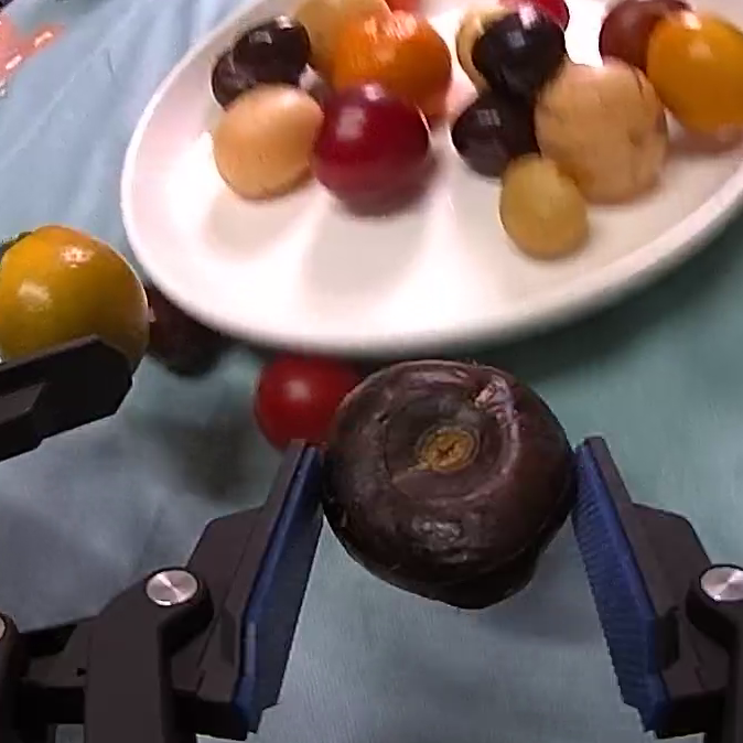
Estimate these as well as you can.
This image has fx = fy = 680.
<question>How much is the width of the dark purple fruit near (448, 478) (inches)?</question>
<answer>1.7 in</answer>
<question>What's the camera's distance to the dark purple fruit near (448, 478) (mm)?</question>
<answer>Approximately 111 mm.</answer>
